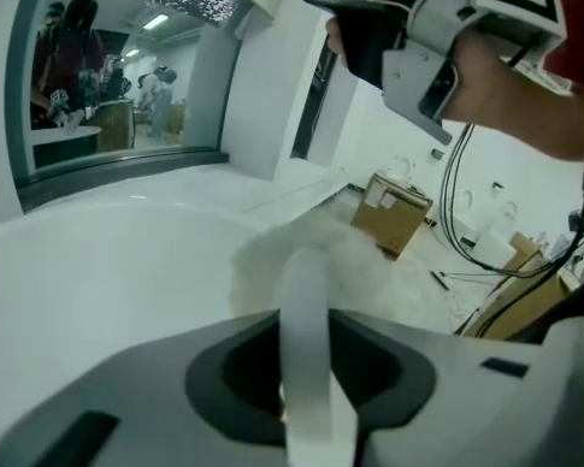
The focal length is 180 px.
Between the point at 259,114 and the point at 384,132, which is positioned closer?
the point at 259,114

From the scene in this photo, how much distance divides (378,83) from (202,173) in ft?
2.375

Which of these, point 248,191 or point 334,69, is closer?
point 248,191

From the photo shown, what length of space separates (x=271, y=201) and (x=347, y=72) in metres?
1.303

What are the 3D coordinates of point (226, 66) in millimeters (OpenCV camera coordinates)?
(-330, -785, 647)

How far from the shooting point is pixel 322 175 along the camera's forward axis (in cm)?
121.3

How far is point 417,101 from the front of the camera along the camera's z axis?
0.086m

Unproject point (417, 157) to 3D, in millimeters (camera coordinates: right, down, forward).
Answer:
(1770, -1079, 2087)

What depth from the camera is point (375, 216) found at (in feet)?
4.270

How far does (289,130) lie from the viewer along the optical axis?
685 mm

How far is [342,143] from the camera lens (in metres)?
1.470

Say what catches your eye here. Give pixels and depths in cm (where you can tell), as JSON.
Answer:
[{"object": "tub wall", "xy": [70, 276]}, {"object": "glass window", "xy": [105, 94]}, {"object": "cardboard box", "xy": [390, 214], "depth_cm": 122.9}, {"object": "cloth", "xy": [341, 261]}]

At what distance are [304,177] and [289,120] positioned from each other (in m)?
0.406

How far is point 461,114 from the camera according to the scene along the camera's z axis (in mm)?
82

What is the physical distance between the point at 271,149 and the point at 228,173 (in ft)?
0.704

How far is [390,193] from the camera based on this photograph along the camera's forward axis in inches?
45.91

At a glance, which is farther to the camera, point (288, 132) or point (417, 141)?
point (417, 141)

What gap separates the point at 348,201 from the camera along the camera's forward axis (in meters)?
2.187
